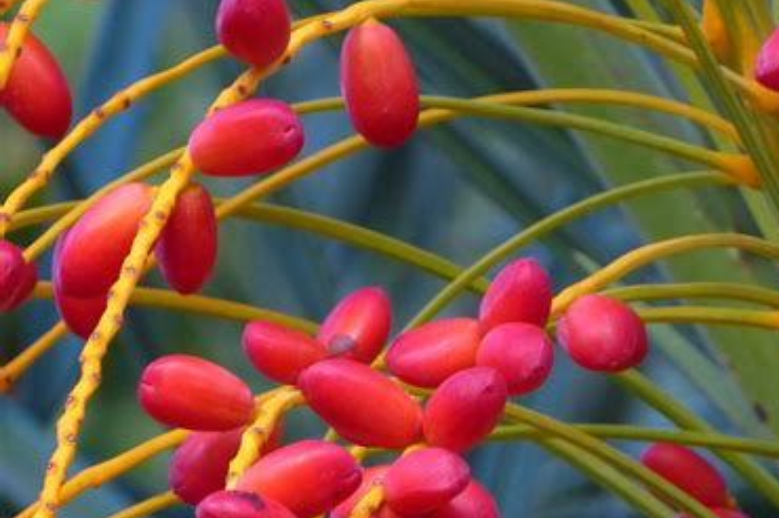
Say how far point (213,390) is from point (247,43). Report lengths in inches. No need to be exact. 3 in
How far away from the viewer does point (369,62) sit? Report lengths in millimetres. 637 mm
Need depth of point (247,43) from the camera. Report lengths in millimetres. 620 mm
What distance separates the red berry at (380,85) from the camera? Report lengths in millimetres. 640 mm
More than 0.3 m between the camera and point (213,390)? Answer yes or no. yes
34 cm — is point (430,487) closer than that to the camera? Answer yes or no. no
